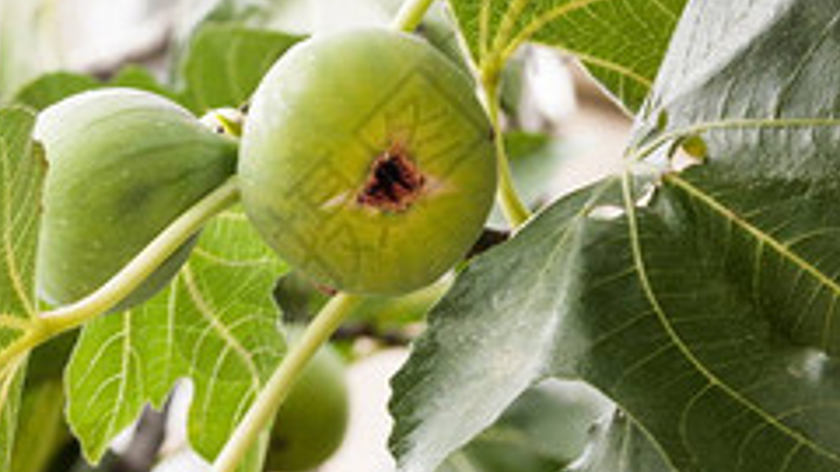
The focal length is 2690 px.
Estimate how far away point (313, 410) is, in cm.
67.4
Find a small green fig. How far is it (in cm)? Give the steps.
Location: (369, 162)
Edge pixels: (320, 36), (414, 288)
Size in the image = sqrt((414 - 320)^2 + (288 - 36)^2) = 269 px
Real size ≈ 4.2 cm
Distance from the camera = focal length * real size / size in the image = 2690 * 4.2 / 269 = 42.0 cm
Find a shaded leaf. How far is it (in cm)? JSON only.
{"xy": [813, 267], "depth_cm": 41.9}
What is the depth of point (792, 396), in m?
0.41
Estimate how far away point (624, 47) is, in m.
0.49
